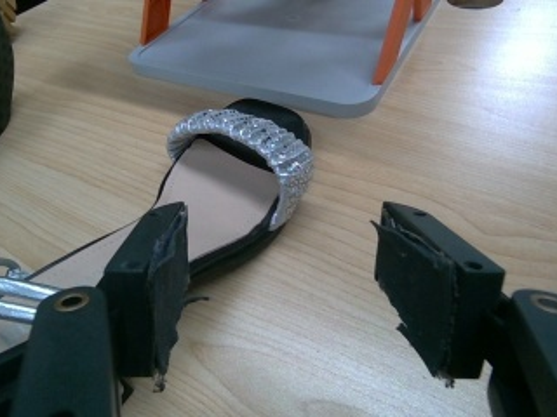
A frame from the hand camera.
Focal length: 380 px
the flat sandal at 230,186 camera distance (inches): 8.6
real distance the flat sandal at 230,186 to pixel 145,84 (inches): 7.2
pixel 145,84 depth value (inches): 13.3
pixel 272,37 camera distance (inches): 14.0
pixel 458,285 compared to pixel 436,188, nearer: pixel 458,285
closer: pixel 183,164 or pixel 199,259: pixel 199,259
